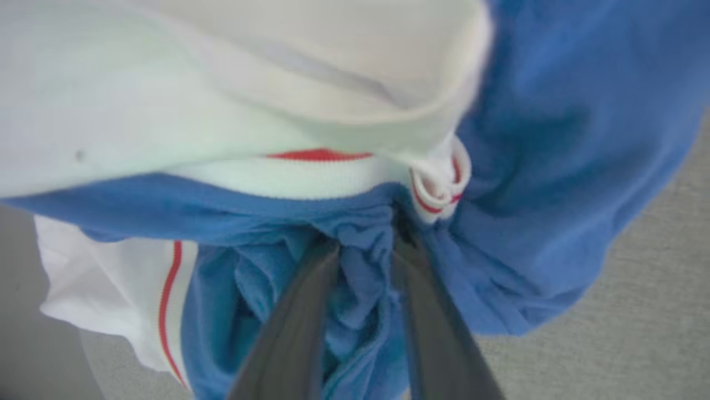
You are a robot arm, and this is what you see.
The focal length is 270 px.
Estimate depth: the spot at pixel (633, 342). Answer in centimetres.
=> 8.5 centimetres
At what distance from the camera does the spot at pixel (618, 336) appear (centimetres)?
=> 8.6 centimetres
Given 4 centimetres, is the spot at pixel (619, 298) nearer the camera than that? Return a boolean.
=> false
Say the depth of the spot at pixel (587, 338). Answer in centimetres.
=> 8.8 centimetres
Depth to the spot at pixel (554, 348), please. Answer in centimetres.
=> 9.1 centimetres
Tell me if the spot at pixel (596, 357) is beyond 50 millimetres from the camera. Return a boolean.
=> true
